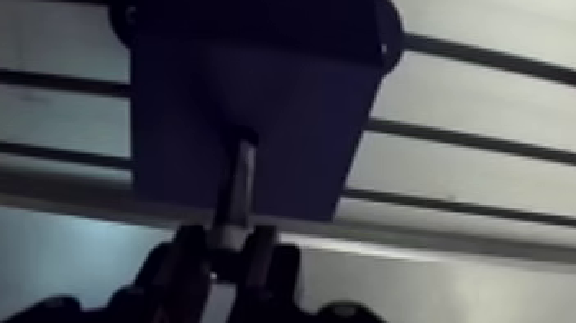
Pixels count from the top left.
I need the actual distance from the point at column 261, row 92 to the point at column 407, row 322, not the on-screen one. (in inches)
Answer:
10.5 inches
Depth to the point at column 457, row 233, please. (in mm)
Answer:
351 millimeters
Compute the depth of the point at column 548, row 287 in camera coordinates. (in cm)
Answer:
37.3 centimeters
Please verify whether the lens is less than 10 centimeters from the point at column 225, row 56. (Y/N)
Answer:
N
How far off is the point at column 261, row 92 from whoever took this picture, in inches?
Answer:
7.4 inches
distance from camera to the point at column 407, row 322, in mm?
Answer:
407 millimeters
